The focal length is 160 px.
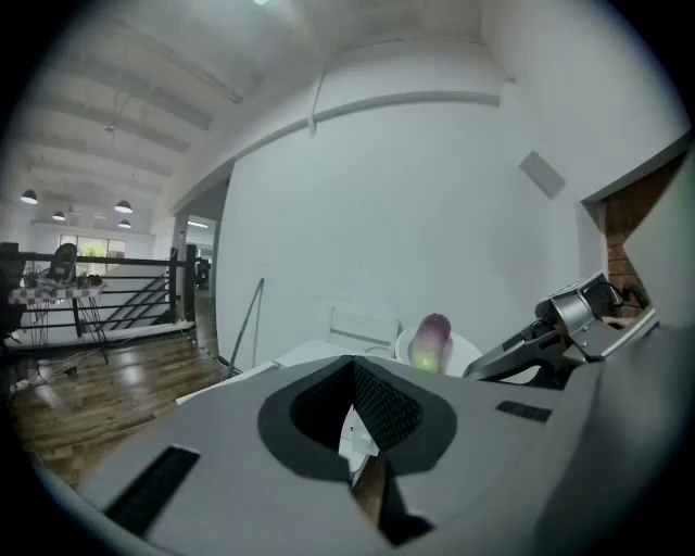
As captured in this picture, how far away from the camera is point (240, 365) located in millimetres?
1180

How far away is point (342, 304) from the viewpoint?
0.822m

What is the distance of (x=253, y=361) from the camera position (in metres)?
1.109

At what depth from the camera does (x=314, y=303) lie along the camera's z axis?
0.886m

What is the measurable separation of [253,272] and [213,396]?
1.214 m

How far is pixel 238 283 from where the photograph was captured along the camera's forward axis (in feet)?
3.805

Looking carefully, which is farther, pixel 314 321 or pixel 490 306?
pixel 314 321

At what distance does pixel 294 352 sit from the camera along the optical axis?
0.636m

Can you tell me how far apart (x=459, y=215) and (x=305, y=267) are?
820 mm

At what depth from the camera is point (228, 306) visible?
4.010 feet

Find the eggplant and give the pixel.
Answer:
(434, 339)

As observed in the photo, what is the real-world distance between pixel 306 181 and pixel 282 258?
507mm

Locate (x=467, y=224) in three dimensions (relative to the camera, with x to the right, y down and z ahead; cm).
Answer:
(52.0, -22.8, 60.8)

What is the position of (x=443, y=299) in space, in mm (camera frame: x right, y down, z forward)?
(408, 99, 644)

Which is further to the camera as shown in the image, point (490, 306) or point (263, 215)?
point (263, 215)

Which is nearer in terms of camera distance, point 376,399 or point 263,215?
point 376,399

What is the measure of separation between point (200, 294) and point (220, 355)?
10.997ft

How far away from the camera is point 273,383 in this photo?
6.8 cm
